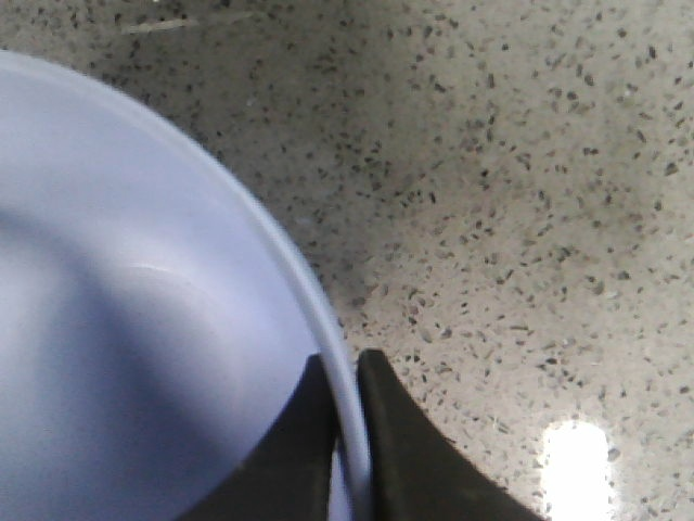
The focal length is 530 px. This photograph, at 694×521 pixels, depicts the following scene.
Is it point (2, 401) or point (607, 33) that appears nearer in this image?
point (607, 33)

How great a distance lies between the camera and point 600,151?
0.446ft

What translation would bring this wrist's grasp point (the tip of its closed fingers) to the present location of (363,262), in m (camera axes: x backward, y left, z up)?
(-0.031, -0.003, 0.028)

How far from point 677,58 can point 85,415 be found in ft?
0.607

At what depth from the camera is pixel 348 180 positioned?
0.481 feet

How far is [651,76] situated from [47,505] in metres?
0.198

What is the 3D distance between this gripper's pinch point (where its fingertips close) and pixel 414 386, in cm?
3.7

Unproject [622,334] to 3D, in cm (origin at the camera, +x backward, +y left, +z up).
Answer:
(-14.0, -7.1, -2.2)

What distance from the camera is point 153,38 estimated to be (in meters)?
0.151

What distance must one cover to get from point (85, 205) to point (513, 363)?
12.0cm

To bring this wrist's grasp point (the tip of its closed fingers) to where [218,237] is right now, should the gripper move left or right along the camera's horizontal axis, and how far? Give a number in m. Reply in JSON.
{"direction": "left", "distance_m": 0.035}

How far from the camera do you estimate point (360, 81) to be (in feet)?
0.470

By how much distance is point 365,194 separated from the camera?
14.6cm

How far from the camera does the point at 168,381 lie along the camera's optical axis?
15.5cm

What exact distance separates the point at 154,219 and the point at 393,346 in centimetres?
7.3

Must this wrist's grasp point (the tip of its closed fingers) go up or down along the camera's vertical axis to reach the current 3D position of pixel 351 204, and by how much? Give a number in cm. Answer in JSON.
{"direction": "up", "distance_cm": 4.4}

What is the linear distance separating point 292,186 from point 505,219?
5.9 cm

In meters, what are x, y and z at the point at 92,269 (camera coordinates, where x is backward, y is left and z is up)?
(-0.151, 0.073, -0.006)

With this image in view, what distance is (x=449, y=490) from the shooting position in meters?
0.067

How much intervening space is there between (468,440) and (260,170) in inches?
3.76

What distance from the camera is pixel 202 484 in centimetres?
15.5

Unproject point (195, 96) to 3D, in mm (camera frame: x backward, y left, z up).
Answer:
(-151, 44, 43)

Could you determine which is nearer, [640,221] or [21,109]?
[21,109]

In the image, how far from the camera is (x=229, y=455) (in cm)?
15.4

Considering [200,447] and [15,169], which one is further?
[200,447]
